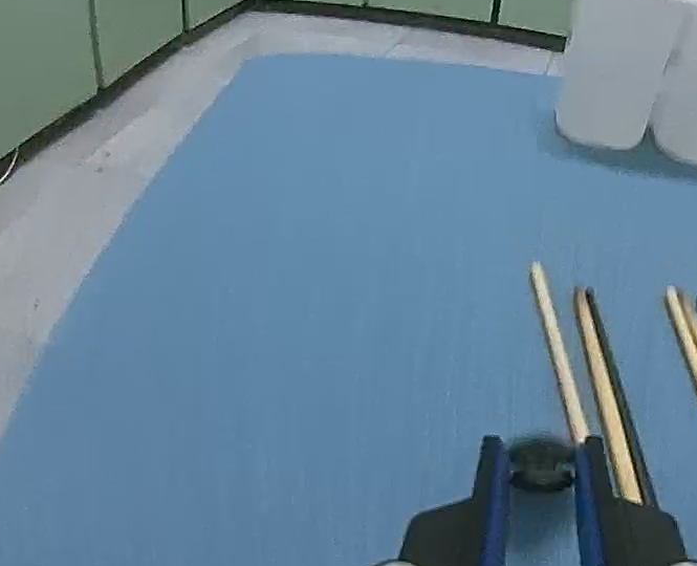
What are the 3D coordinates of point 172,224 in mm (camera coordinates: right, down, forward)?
(-104, -33, 363)

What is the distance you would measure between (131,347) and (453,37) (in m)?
2.008

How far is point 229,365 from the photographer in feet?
0.920

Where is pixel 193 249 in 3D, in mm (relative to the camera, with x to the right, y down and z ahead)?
(-86, -18, 344)

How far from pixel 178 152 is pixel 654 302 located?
0.318m

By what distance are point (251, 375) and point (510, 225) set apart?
170 millimetres

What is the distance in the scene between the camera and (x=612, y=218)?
0.357 meters

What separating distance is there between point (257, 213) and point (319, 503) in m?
0.189

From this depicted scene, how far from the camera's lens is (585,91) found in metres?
0.406

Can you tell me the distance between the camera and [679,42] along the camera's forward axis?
14.28 inches

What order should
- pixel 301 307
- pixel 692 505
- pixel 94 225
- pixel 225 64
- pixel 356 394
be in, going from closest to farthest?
pixel 692 505
pixel 356 394
pixel 301 307
pixel 94 225
pixel 225 64

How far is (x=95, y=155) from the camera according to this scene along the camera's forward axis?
1.476 meters

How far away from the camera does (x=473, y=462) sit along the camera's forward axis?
0.237 meters

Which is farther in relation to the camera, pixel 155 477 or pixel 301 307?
pixel 301 307

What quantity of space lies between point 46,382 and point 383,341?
0.530 feet

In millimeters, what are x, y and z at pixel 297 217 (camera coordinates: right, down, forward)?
(-30, -36, 362)

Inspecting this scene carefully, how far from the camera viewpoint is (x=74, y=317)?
309 millimetres

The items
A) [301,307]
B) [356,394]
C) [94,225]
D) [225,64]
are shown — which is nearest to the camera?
[356,394]

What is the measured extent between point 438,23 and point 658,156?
6.175ft

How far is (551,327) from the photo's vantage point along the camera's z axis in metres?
0.285

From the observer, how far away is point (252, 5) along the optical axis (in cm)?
232.5

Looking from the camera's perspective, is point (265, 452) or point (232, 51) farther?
point (232, 51)

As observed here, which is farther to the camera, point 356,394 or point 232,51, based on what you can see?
point 232,51
